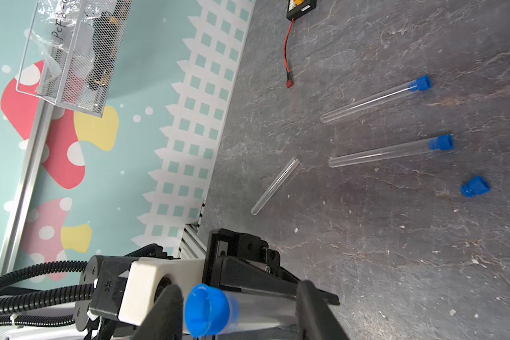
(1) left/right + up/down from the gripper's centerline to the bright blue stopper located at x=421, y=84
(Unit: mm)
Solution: Right 230mm / up 14mm
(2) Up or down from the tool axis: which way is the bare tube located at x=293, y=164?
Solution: Down
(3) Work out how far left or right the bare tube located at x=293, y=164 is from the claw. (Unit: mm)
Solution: Right 105mm
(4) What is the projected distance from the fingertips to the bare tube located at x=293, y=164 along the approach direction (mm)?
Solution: About 379mm
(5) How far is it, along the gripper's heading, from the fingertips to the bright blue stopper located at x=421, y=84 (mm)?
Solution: About 273mm
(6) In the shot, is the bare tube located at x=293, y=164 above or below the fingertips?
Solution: Above
